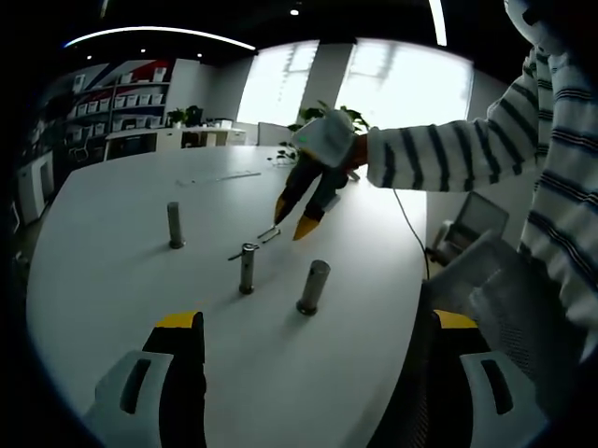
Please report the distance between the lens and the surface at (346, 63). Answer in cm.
210.5 cm

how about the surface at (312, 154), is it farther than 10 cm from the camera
yes

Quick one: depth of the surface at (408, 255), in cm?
39.6 cm

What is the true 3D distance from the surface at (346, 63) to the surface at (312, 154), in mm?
3010 mm

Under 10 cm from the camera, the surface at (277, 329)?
no

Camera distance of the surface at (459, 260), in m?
0.265 m

